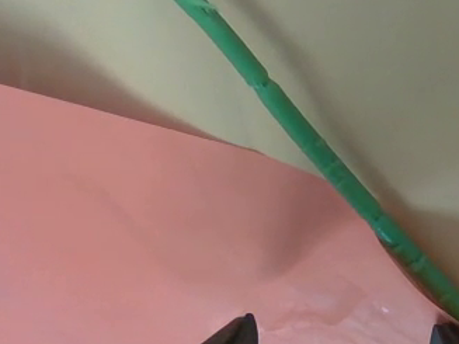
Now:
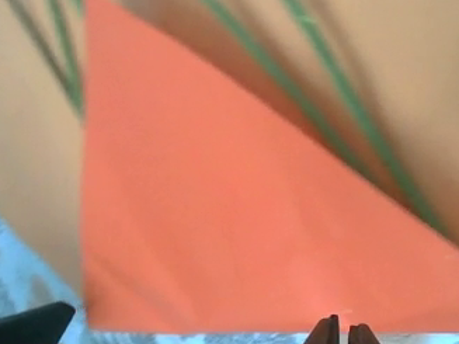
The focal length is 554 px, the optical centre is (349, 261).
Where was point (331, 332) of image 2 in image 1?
on the gripper
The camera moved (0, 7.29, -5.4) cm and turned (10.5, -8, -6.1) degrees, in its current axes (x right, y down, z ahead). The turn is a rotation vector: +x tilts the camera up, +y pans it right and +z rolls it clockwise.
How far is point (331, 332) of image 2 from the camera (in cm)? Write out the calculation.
Same point in image 1: it moves with the camera, so can't triangulate
Depth: about 13.2 cm
